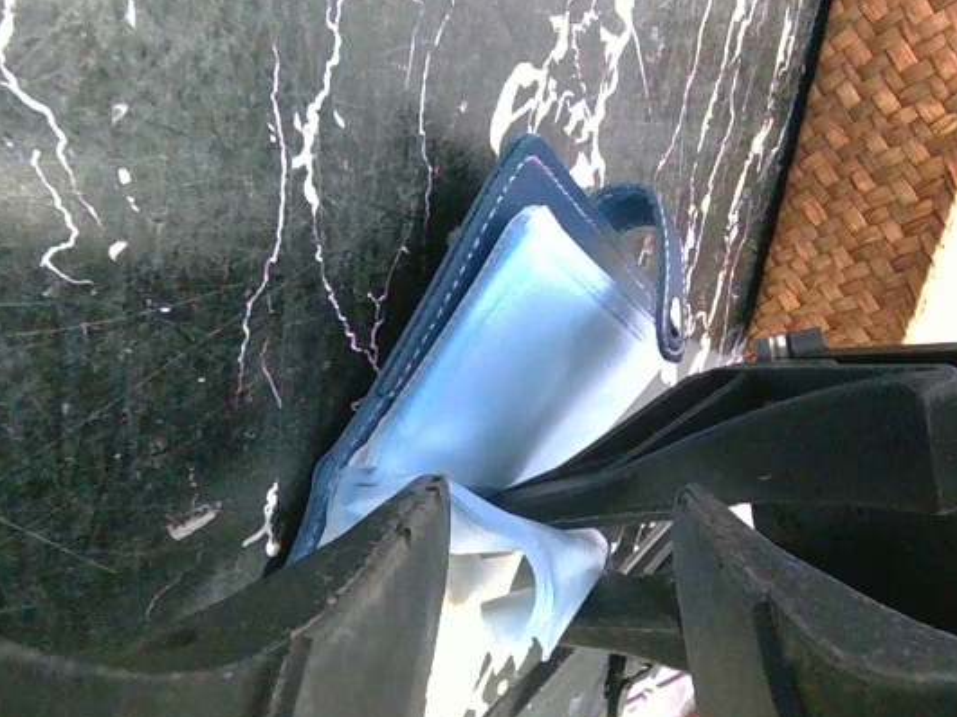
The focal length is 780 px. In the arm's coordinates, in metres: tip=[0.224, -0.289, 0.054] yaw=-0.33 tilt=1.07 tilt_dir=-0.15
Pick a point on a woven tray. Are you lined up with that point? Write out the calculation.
Woven tray: pixel (925, 18)
Where the gripper would land, going straight down: (434, 444)
Offset right in the image ≈ 0.294 m
Offset up in the image ≈ 0.020 m
Image right, in the arm's axes = (cos(yaw), sin(yaw)) = (cos(-0.33), sin(-0.33)) = (0.946, -0.324)
Image up, in the arm's axes = (-sin(yaw), cos(yaw)) = (0.324, 0.946)
Move = offset right × image right + offset up × image up = 0.294 × (0.946, -0.324) + 0.020 × (0.324, 0.946) = (0.285, -0.076) m
New position = tip + move = (0.224, -0.289) + (0.285, -0.076) = (0.509, -0.365) m
Distance to move = √(0.285² + (-0.076)²) = 0.295 m
Lined up (within 0.02 m)? 0.295 ≥ 0.02, so no
